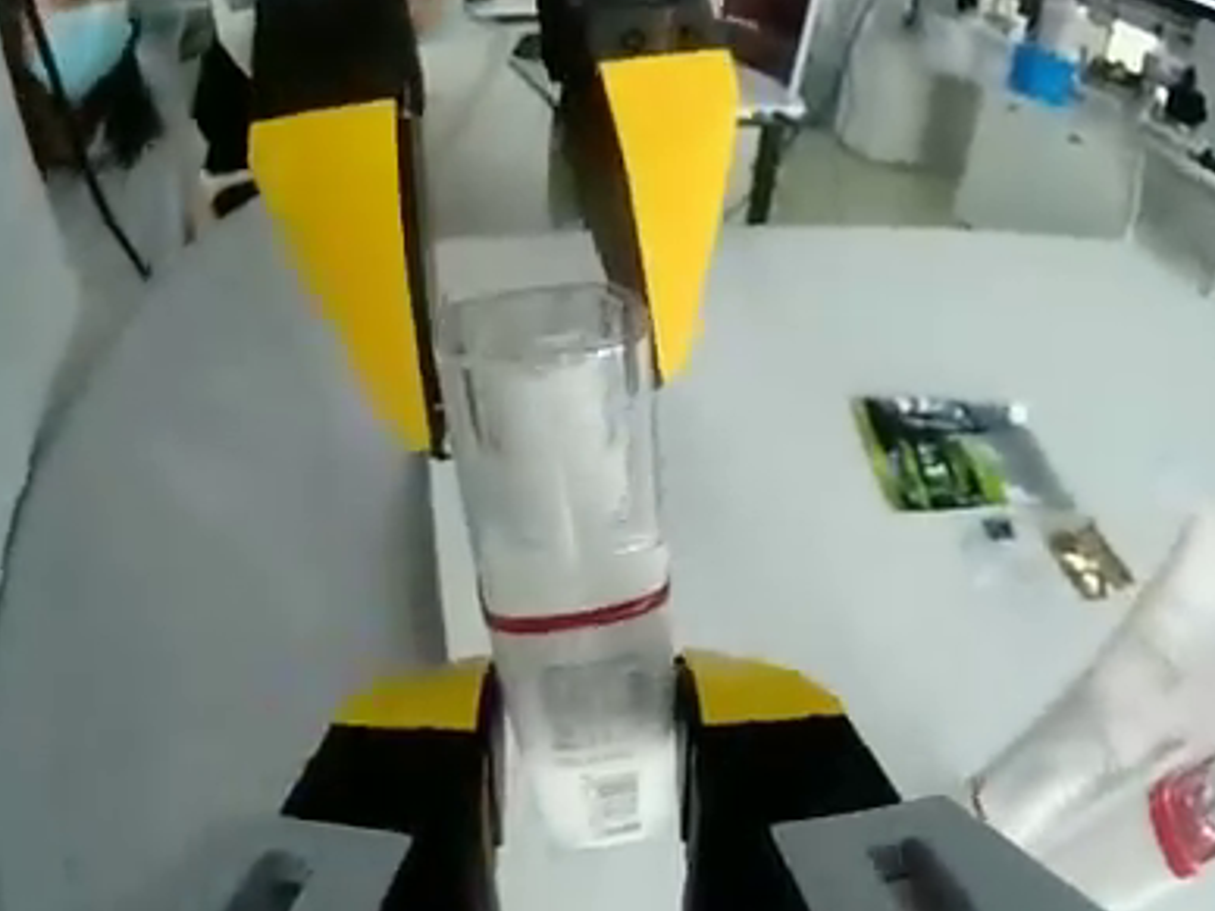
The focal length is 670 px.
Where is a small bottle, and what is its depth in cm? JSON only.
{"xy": [546, 367], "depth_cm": 7.8}
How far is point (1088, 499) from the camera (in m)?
0.379
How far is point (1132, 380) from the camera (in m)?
0.514
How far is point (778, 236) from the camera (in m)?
0.699
